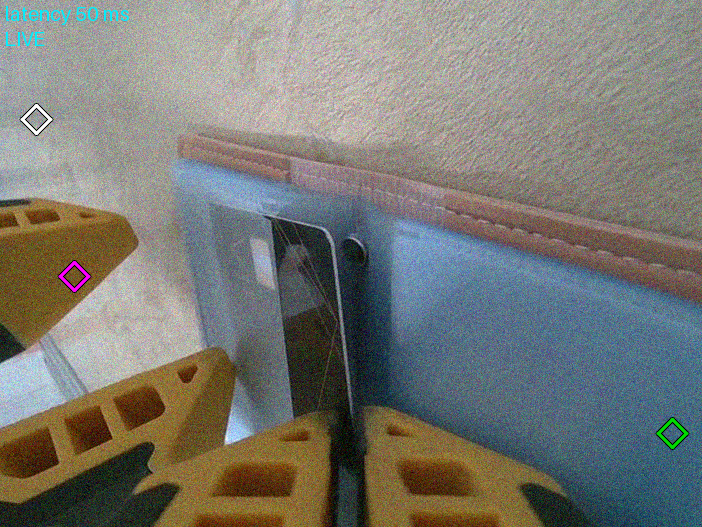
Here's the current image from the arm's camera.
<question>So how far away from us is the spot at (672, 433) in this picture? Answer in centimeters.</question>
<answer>6.1 cm</answer>
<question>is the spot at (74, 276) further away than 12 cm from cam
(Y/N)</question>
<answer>Y</answer>
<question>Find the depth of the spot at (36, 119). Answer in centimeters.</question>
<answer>30.1 cm</answer>
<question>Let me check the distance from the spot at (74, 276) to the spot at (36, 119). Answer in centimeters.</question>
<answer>18.4 cm</answer>
